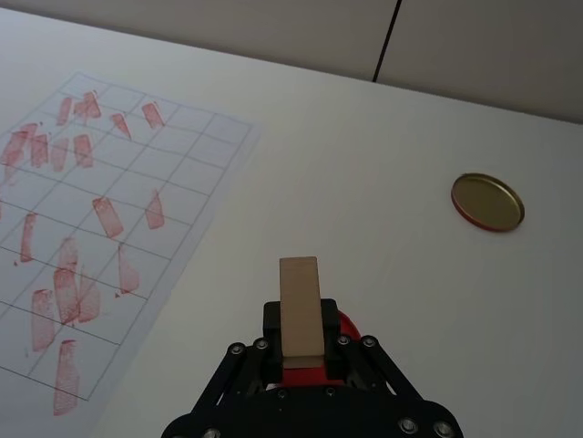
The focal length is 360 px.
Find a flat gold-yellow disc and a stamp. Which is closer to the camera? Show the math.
Flat gold-yellow disc: at (487, 202), depth: about 32.6 cm
Stamp: at (301, 306), depth: about 15.8 cm
Compare the depths: 15.8 < 32.6
Closer: stamp
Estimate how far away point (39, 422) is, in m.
0.200
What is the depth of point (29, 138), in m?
0.309
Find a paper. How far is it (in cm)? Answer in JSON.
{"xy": [110, 210], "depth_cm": 28.0}
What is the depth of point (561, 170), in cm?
36.5
